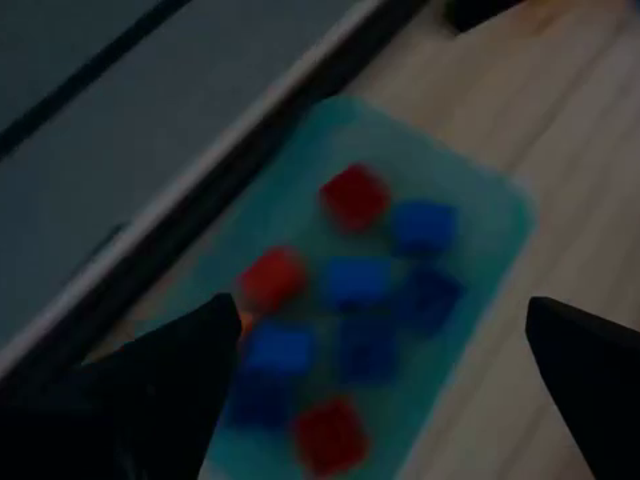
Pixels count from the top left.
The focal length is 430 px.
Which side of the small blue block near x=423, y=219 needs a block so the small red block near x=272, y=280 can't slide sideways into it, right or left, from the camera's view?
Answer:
left
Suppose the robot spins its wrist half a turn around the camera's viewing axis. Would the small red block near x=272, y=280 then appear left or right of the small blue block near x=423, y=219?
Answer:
right
